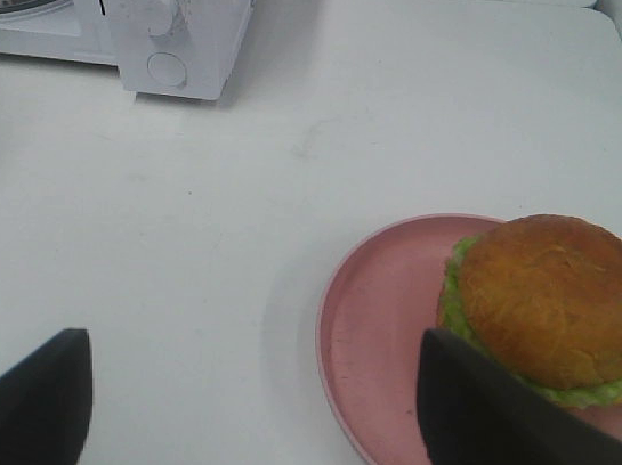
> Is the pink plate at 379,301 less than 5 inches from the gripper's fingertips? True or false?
false
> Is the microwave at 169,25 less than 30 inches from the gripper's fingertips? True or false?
true
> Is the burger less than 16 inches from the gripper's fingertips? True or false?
true
